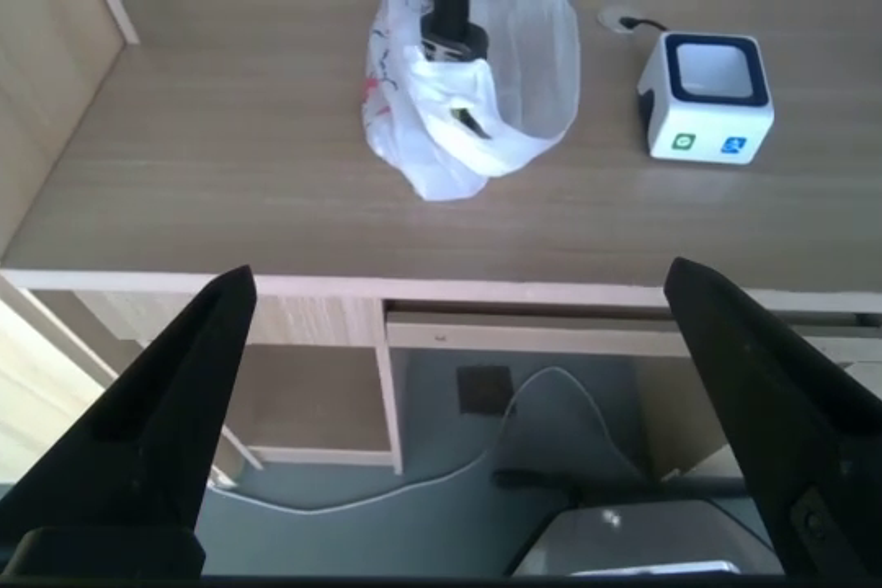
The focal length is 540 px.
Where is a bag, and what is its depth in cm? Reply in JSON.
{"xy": [515, 89], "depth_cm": 54.9}
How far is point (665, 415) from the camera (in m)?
0.984
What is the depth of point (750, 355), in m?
0.096
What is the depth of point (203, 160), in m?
0.506
